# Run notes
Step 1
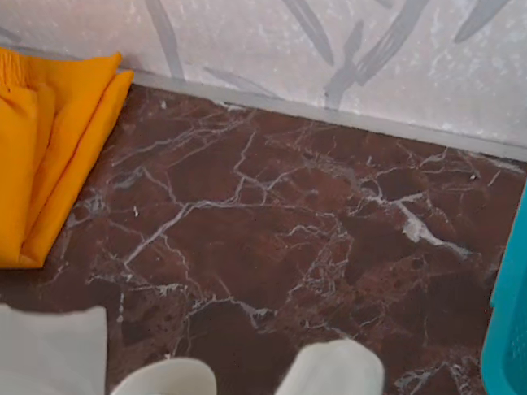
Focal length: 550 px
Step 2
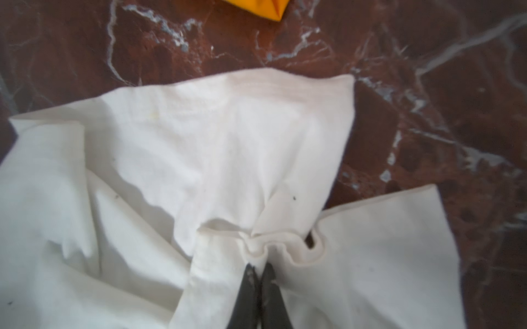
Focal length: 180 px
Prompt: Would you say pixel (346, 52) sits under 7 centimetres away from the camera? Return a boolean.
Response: False

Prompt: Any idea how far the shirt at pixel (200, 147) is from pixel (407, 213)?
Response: Roughly 12.4 centimetres

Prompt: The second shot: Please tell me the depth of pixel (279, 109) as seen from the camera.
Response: Roughly 9.7 centimetres

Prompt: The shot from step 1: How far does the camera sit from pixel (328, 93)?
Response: Roughly 61.8 centimetres

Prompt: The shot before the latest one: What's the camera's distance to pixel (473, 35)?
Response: Roughly 48.9 centimetres

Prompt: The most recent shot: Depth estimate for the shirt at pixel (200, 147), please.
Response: Roughly 11.5 centimetres

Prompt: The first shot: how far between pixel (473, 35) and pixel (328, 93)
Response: Roughly 17.7 centimetres

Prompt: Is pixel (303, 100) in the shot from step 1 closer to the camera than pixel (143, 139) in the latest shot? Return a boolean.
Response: False

